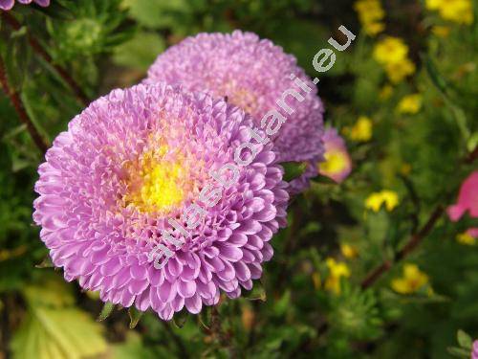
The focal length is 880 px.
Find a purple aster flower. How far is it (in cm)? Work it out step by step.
Pixel: (154, 192)
Edge pixels: (39, 179), (284, 221)
Size in pixels = sqrt((284 - 39)**2 + (221 - 179)**2) = 249 px
True size ~ 6.2 cm
Depth = focal length * true size / size in pixels = 880 * 6.2 / 249 = 21.9 cm
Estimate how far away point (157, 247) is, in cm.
21.6
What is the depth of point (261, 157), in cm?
22.1
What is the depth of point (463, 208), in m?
0.318
